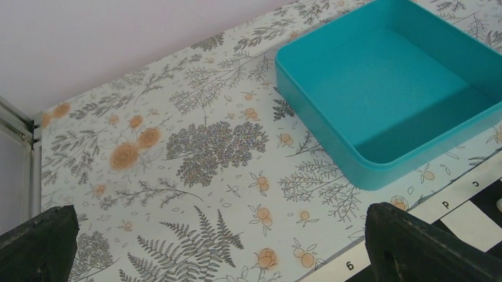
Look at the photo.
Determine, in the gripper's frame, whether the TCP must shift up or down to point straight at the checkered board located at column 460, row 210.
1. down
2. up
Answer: 1
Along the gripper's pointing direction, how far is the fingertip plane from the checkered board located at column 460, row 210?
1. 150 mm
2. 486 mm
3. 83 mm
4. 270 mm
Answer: 1
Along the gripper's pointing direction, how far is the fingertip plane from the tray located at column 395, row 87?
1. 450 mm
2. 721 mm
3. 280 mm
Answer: 3
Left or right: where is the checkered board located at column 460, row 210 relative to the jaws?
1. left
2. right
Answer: 2
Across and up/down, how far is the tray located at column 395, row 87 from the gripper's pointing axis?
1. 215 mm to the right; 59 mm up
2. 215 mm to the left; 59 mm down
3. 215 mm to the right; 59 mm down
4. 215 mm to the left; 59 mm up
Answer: 3
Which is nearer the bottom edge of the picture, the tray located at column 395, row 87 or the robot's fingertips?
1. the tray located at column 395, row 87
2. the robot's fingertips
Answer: 2
